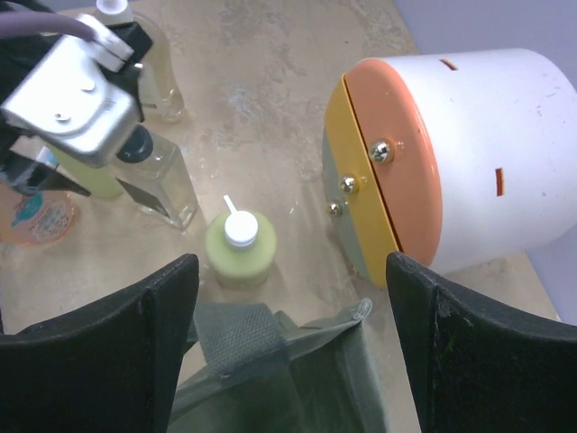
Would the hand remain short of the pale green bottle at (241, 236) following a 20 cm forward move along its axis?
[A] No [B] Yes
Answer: [A] No
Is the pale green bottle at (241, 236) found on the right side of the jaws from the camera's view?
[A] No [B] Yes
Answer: [A] No
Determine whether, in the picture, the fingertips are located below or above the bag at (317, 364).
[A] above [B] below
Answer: [A] above
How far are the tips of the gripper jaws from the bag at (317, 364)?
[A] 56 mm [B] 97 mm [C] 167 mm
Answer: [C] 167 mm
